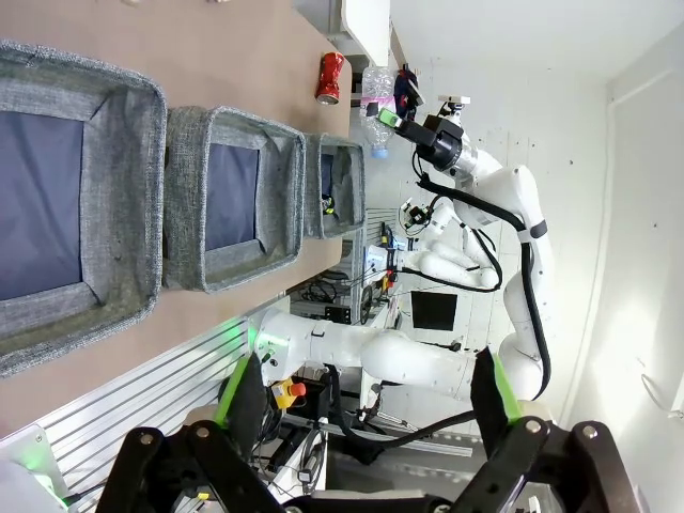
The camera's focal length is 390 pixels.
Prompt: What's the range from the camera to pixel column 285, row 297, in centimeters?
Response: 114.6 cm

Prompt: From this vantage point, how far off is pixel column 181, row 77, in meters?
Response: 0.431 m

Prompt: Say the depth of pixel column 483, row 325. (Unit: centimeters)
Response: 361.6 cm

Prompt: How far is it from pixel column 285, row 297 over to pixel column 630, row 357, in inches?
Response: 114.3 in

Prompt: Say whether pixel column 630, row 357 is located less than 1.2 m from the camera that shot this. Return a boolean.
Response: False

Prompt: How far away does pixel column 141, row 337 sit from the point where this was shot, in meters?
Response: 0.427 m

